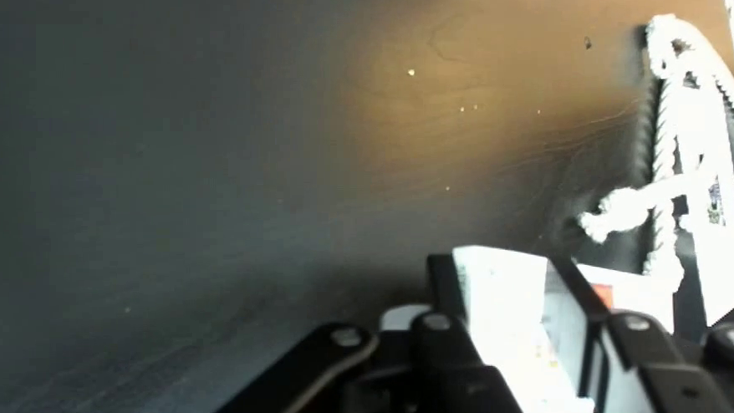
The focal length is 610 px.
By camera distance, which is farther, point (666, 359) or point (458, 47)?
point (458, 47)

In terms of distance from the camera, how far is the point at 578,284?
14.6 centimetres

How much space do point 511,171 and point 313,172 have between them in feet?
0.376

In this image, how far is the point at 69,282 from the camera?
5.39 inches

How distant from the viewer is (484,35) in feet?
0.896

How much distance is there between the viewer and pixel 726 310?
0.467 metres

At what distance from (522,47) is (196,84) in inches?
7.16

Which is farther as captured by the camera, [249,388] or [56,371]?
[56,371]

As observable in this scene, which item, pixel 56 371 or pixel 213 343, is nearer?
pixel 56 371

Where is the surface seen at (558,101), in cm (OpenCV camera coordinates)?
(9.8, -5.4, 31.4)

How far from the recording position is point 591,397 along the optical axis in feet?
0.444

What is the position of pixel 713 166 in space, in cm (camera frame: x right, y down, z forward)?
(27.6, -3.2, 48.2)

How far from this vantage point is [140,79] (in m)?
0.156

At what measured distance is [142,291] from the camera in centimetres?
14.8

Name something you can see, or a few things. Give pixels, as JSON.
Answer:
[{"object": "bright cover", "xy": [517, 332]}]

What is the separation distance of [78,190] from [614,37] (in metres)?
0.336

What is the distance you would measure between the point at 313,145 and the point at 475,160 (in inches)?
3.43

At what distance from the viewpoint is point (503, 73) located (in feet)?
0.919
